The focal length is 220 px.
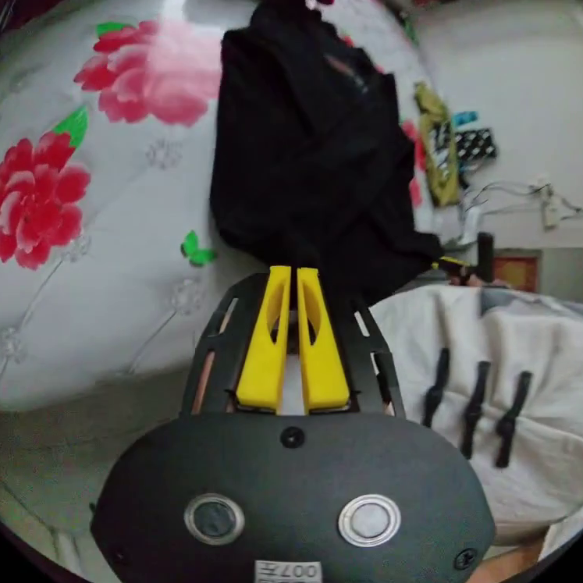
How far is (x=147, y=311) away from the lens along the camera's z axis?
0.211m

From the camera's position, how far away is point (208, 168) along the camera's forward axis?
235mm

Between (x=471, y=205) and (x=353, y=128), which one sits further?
(x=471, y=205)

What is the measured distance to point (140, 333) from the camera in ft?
0.686

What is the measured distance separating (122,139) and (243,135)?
159mm

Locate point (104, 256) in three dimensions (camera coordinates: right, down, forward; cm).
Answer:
(-19.6, -3.1, 17.8)

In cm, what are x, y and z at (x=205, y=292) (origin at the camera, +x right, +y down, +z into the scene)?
(-10.1, 0.2, 24.7)

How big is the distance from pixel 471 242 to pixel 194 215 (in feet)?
6.244

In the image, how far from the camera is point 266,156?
27.3 cm

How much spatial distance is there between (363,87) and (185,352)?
700 millimetres

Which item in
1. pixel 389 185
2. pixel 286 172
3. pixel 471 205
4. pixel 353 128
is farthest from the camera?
pixel 471 205

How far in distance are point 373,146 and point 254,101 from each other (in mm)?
296

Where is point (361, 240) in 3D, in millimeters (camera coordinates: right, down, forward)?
(141, -100, 418)

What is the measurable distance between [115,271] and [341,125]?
0.446 metres

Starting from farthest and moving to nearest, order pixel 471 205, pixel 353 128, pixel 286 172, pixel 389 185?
pixel 471 205 > pixel 389 185 > pixel 353 128 > pixel 286 172

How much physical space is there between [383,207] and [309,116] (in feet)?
0.857

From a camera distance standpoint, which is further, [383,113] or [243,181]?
[383,113]

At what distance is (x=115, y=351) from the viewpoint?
0.194 meters

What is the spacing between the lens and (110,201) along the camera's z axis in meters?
0.175

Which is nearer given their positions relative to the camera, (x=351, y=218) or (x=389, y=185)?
(x=351, y=218)

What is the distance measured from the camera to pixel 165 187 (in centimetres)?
20.9

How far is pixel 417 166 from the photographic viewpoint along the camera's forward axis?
64.8cm

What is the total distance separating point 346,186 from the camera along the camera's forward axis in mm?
365
